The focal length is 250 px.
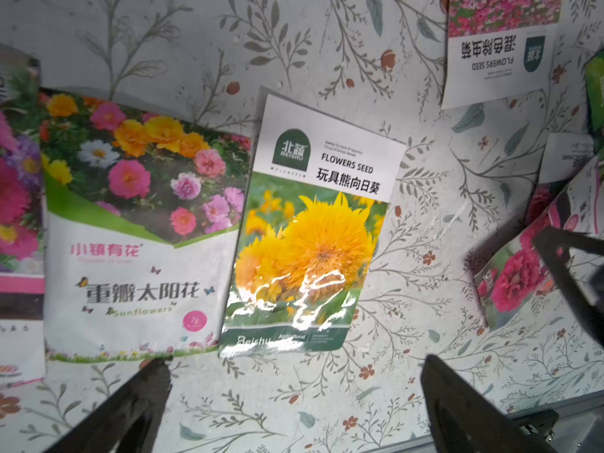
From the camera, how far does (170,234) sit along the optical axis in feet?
0.50

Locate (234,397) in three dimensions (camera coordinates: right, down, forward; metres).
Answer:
(-0.058, 0.135, 0.212)

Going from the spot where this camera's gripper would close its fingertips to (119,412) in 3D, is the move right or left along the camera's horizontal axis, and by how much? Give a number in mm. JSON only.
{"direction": "left", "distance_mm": 47}

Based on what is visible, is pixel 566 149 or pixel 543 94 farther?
pixel 566 149

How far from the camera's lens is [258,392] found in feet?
0.72

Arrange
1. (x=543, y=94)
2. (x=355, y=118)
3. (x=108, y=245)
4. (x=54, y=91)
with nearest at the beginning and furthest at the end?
(x=54, y=91) < (x=108, y=245) < (x=355, y=118) < (x=543, y=94)

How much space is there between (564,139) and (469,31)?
0.15 m

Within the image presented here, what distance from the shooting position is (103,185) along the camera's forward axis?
130mm

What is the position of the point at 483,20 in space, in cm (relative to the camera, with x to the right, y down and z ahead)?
(12.9, -13.8, 18.8)

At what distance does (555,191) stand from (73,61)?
1.297 feet

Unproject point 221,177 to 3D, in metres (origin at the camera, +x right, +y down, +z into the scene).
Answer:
(-0.049, -0.028, 0.152)

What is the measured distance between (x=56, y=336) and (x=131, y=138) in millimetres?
123

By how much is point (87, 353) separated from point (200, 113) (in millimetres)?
160

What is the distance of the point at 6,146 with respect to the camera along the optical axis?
0.12 metres

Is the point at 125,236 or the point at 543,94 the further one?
the point at 543,94

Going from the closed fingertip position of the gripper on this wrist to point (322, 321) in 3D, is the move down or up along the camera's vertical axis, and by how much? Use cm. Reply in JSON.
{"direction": "down", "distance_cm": 2.5}

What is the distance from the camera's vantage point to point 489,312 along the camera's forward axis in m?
0.28

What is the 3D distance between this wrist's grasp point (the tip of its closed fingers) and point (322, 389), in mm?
181

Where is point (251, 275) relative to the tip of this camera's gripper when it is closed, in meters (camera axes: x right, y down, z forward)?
(-0.032, -0.018, 0.085)

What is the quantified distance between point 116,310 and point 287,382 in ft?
0.49

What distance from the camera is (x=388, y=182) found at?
199mm

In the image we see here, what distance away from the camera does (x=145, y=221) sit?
0.14 meters

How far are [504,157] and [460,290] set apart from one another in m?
0.13

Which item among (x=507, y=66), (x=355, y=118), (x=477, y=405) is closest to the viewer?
(x=477, y=405)

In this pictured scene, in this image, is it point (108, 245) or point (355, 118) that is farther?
point (355, 118)

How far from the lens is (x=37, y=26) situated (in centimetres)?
10.9

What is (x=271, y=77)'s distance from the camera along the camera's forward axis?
0.15 metres
